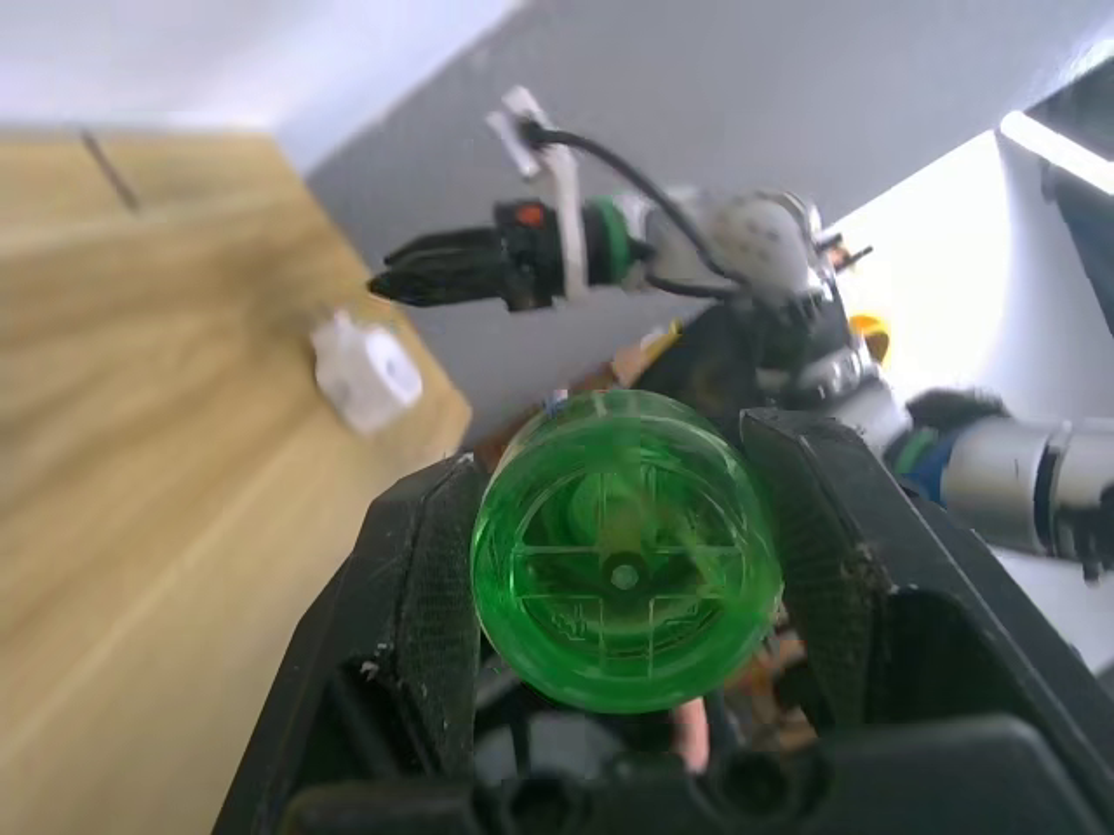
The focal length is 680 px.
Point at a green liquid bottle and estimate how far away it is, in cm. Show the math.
Position in the image: (629, 574)
Opposite edges: (474, 591), (763, 515)
Size in pixels = √((763 - 474)² + (591 - 515)²) = 299 px
Actual size ≈ 4.1 cm
Distance = focal length · actual size / size in pixels = 680 · 4.1 / 299 = 9.3 cm
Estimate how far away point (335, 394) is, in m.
0.487
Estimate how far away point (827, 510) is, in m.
0.073
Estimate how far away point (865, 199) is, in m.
0.780
